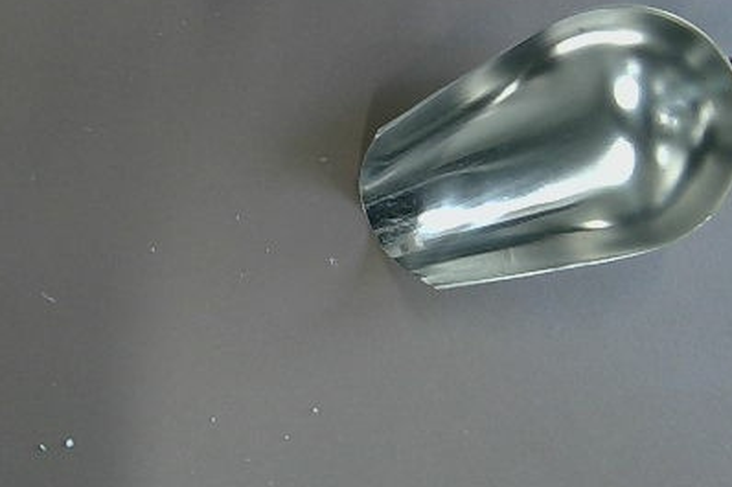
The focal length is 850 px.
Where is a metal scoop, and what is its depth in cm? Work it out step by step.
Position in the image: (587, 147)
Edge pixels: (594, 9), (645, 250)
Span in the image = √((645 − 594)² + (250 − 9)²) = 246 px
Physical span ≈ 9.8 cm
Distance from the camera = focal length × physical span / span in the image = 850 × 9.8 / 246 = 33.9 cm
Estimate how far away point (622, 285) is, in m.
0.370
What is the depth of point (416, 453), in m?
0.362
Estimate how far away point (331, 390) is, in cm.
36.0
